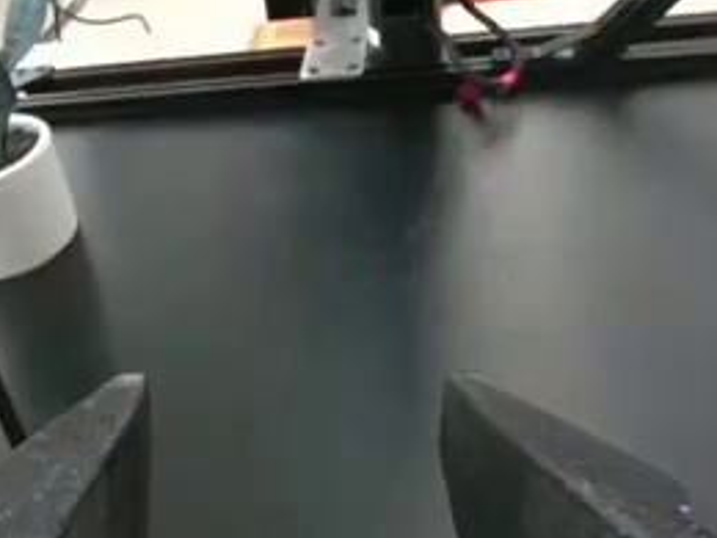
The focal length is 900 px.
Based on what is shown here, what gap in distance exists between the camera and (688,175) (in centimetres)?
60.1

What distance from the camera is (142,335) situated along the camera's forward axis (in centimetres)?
51.5

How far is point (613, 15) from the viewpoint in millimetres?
693

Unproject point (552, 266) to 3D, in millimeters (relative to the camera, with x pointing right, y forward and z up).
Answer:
(109, 540, 2)

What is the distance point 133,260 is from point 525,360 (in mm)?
256

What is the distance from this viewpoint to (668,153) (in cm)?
62.3

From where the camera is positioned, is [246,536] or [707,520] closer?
[707,520]

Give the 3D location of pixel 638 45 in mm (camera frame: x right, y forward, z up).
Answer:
(209, 717, 170)

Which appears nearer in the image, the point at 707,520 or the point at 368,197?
the point at 707,520

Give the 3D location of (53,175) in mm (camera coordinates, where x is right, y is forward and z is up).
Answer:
(-205, 578, 63)

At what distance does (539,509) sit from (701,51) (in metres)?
0.687

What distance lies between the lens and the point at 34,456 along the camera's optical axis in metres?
0.078

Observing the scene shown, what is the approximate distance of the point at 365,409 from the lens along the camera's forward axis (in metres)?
0.459

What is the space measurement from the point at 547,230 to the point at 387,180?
11.7 centimetres

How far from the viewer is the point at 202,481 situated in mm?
429

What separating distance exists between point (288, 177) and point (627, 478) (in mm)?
569

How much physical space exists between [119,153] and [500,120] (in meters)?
0.292

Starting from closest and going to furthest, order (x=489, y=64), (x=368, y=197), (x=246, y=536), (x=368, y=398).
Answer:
(x=246, y=536) < (x=368, y=398) < (x=368, y=197) < (x=489, y=64)

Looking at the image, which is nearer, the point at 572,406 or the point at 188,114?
the point at 572,406

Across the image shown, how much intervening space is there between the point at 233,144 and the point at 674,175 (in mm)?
310

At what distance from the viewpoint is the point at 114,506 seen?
0.081 m

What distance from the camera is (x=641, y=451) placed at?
43.0 centimetres

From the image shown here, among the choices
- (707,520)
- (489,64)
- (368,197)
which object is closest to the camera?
(707,520)
